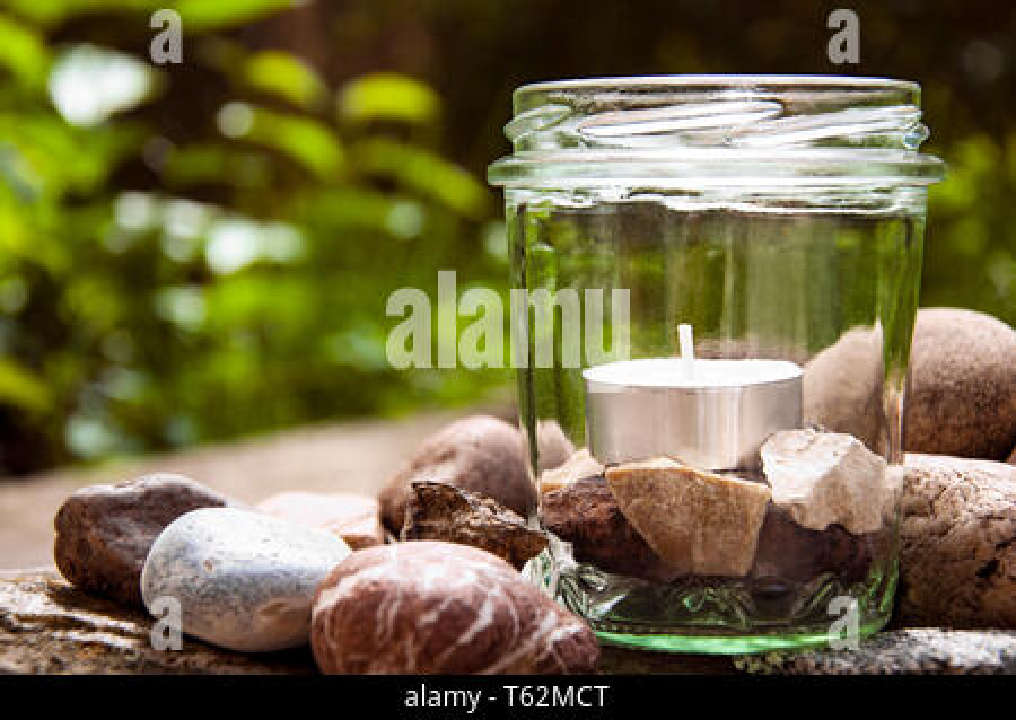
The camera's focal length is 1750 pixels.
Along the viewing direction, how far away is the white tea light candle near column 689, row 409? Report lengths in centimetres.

30.8

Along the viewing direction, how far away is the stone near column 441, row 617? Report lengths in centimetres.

28.3

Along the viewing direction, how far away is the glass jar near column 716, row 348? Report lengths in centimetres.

32.3

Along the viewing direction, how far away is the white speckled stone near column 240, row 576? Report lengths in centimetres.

31.2

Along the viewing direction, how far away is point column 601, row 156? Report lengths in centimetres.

31.3

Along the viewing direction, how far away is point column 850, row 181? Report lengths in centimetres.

31.3

